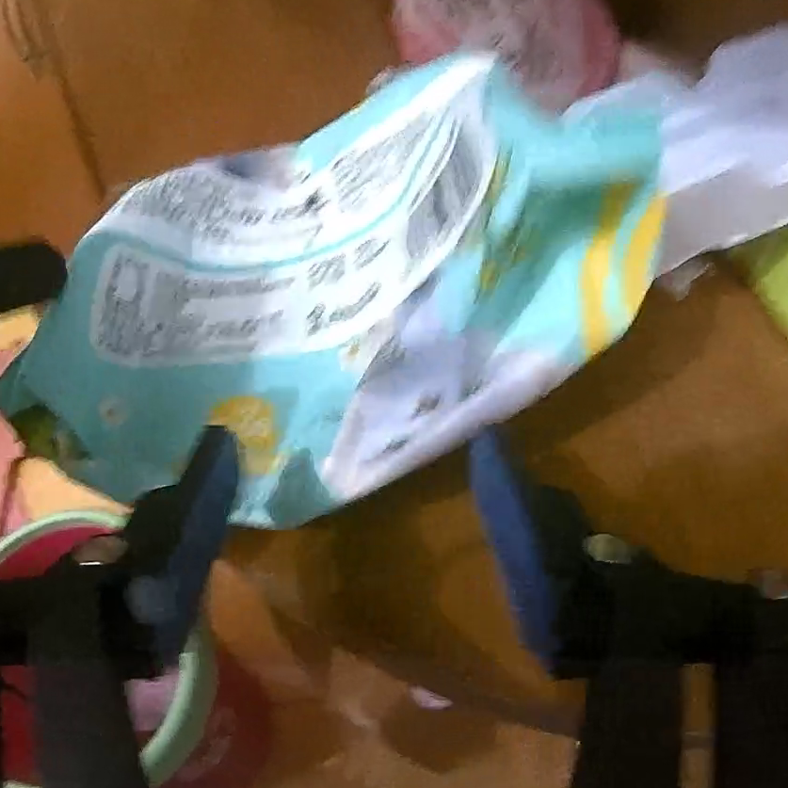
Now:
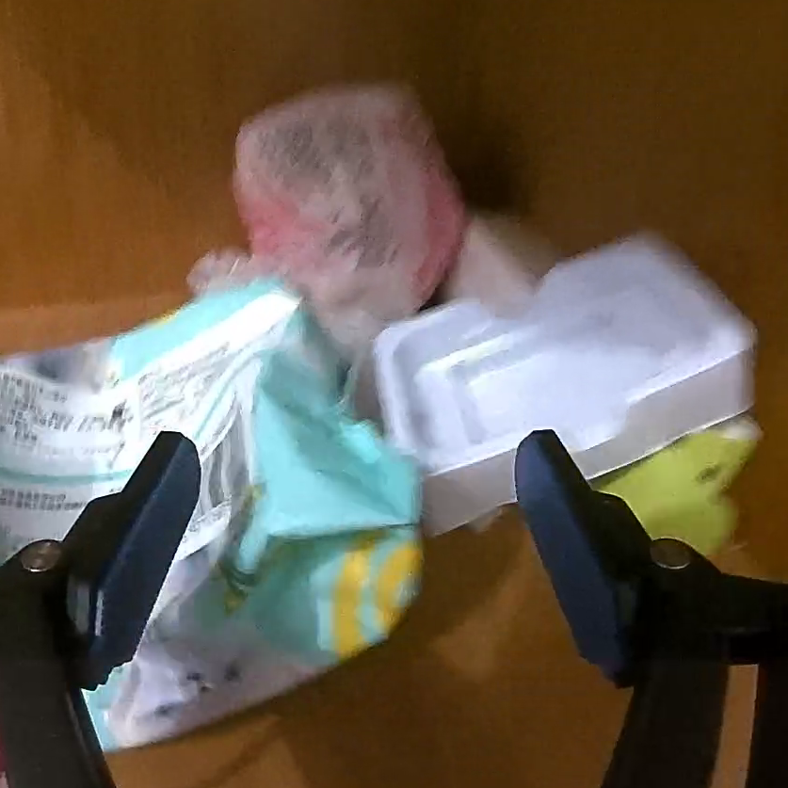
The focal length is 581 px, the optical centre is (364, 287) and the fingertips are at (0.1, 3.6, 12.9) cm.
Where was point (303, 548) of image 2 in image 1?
[551, 231]
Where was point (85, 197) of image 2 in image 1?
[241, 47]
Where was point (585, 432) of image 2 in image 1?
[776, 171]
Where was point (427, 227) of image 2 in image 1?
[586, 45]
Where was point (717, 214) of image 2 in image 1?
out of view
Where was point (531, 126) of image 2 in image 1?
out of view
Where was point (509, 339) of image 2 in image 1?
[687, 115]
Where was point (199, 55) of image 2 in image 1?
out of view
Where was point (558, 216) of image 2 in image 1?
[706, 25]
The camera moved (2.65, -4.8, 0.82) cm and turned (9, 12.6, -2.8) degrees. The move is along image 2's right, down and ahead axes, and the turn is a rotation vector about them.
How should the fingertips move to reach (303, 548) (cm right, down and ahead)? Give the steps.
In image 1: (551, 231)
Lens distortion: too large to triangulate
Depth ≈ 13.2 cm
Right of the camera ≈ -1.5 cm
Down from the camera ≈ 6.4 cm
Offset = (right, down, depth) − fingertips = (-1.5, 6.4, 13.2) − (0.1, 3.6, 12.9) = (-1.6, 2.8, 0.3) cm
Between the fingers? no
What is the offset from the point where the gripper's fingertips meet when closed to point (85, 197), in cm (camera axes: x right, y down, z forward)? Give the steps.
In image 1: (241, 47)
Lens distortion: too large to triangulate
Depth ≈ 31.7 cm
Right of the camera ≈ -16.8 cm
Down from the camera ≈ -5.4 cm
Offset = (right, down, depth) − fingertips = (-16.8, -5.4, 31.7) − (0.1, 3.6, 12.9) = (-16.9, -9.0, 18.8) cm
Between the fingers? no
